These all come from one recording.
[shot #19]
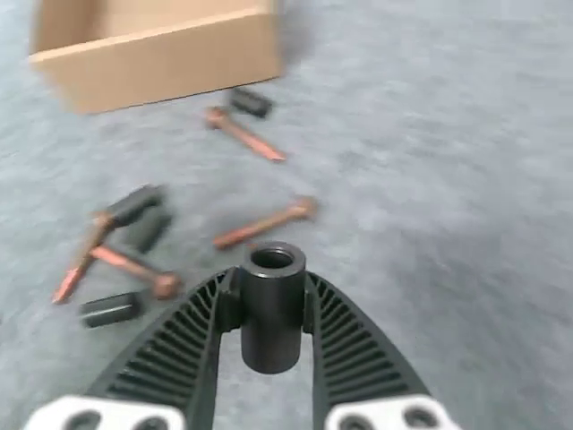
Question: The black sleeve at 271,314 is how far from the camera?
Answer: 121 mm

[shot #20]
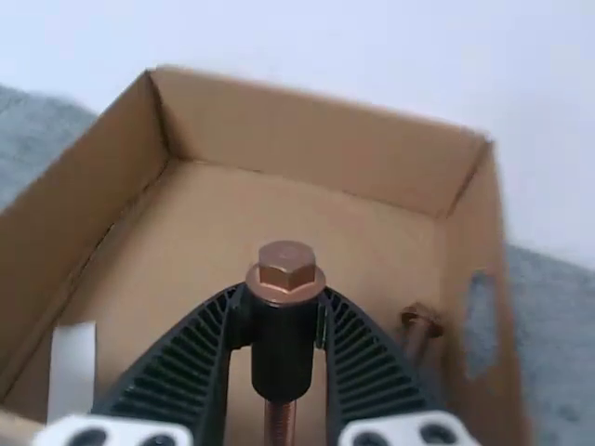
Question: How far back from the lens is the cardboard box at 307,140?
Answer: 257 mm

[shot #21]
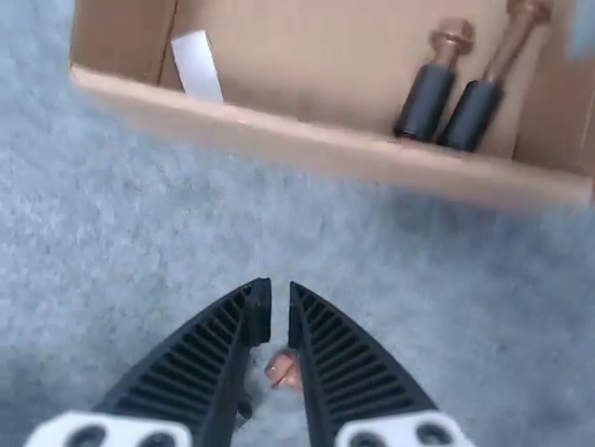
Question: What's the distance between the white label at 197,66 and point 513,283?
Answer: 190 mm

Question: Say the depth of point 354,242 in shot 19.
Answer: 281 mm

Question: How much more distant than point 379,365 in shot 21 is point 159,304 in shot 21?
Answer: 115 mm

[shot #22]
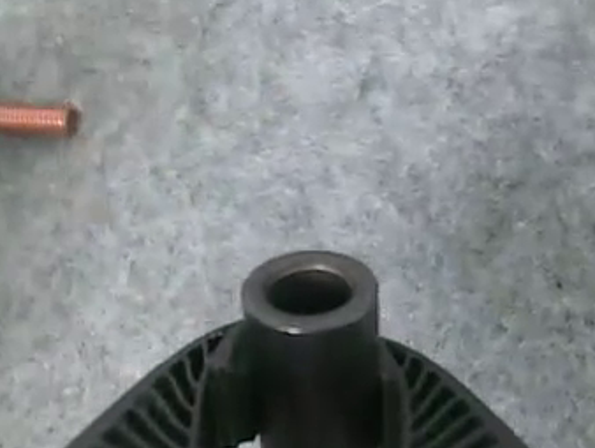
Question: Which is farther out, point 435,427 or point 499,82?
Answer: Point 499,82

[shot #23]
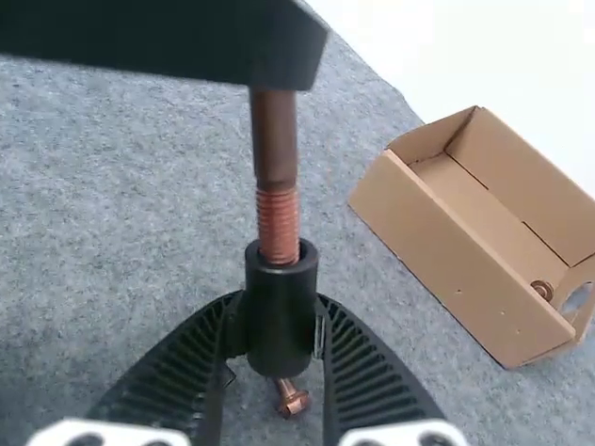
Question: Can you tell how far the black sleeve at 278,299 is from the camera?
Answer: 102 mm

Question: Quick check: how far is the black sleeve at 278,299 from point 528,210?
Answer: 433 mm

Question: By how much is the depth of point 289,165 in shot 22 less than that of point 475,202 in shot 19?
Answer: 38 mm

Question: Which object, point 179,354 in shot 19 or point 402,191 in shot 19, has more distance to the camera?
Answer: Point 402,191 in shot 19

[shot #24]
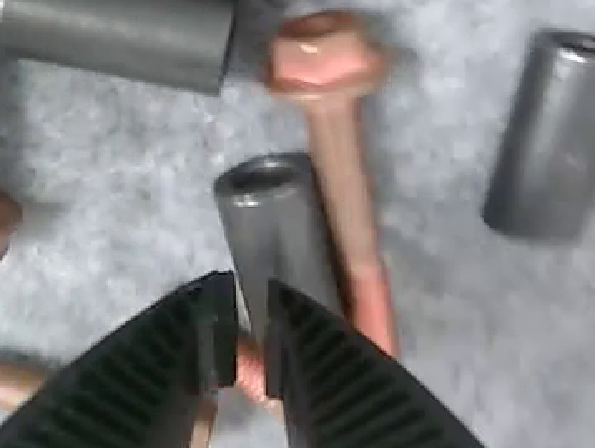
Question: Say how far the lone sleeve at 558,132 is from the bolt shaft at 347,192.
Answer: 37 mm

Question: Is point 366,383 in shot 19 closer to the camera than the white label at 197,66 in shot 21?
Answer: Yes

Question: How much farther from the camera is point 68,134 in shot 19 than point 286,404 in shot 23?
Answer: 120 mm

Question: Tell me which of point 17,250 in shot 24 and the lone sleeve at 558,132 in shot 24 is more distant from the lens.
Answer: Point 17,250 in shot 24

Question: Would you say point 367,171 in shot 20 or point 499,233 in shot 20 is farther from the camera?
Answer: Point 367,171 in shot 20

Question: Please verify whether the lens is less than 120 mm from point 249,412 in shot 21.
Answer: No

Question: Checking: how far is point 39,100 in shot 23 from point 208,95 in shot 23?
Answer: 136 mm

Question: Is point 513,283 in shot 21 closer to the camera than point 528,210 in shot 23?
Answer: Yes

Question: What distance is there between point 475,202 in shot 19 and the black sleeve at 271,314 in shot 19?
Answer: 212 mm

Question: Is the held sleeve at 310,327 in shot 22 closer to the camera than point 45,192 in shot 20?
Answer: Yes

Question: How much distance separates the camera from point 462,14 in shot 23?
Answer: 458 mm

